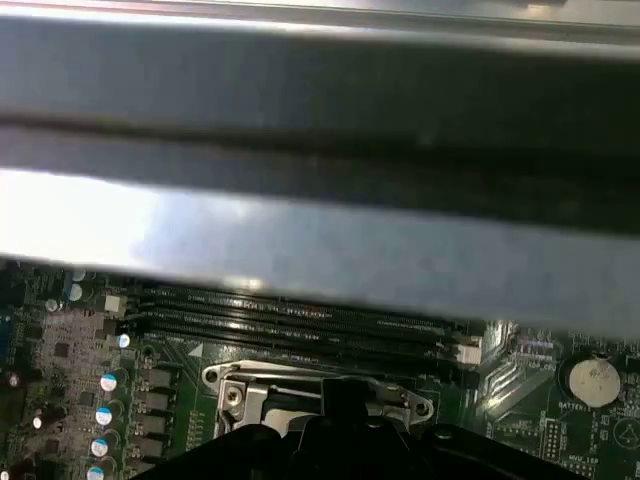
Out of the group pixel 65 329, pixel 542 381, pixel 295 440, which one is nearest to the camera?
pixel 295 440

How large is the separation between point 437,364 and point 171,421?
12.3 cm

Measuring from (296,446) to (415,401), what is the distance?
7.6cm

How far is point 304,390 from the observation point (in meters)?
0.17

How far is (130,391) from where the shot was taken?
184 mm

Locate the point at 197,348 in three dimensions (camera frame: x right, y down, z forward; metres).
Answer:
(-0.056, 0.047, 0.183)

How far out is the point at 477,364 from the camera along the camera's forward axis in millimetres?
155

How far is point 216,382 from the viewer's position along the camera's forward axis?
18.0 centimetres

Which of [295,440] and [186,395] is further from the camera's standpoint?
[186,395]

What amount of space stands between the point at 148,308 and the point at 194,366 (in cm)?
3.4

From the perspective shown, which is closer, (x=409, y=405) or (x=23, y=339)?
(x=409, y=405)

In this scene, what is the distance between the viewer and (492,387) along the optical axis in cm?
17.1

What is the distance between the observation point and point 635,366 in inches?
6.51

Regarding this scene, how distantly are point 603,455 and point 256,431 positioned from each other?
0.15m

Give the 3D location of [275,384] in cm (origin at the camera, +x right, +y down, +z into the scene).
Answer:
(-1.9, 6.2, 17.6)

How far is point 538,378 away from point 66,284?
0.22 m

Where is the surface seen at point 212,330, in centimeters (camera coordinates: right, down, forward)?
(-4.9, 3.9, 18.2)

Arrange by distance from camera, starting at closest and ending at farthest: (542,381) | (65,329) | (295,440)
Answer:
(295,440) < (542,381) < (65,329)

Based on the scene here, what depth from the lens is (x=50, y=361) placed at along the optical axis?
7.46 inches

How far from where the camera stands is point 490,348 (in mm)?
171

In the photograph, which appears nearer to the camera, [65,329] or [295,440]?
[295,440]

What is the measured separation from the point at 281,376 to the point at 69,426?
10.6 centimetres

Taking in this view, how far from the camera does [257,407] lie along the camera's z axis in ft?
0.57
